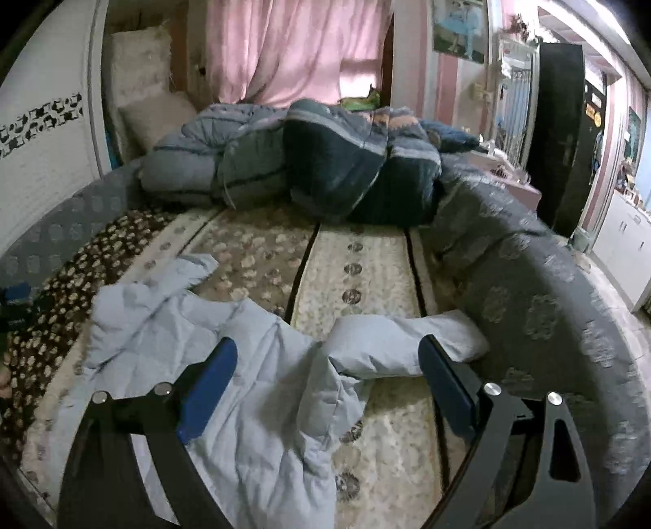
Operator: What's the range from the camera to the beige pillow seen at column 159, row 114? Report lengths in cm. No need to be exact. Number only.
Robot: 121
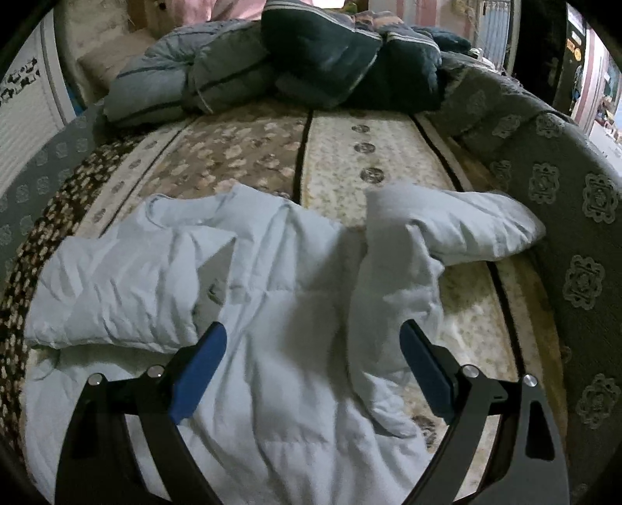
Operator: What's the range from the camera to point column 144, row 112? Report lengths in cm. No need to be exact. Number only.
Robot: 64
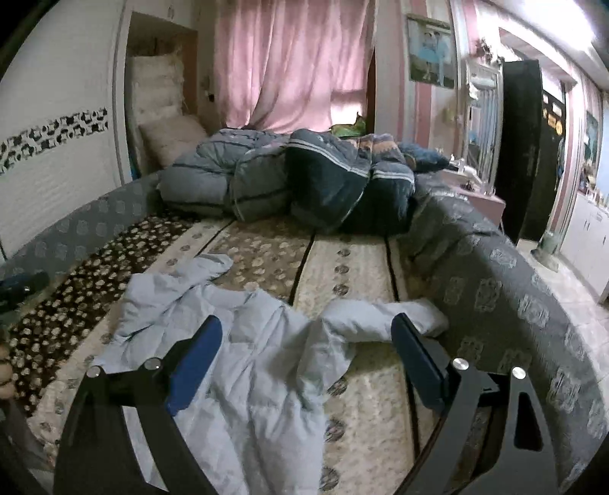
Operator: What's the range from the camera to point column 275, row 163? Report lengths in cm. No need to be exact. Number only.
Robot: 106
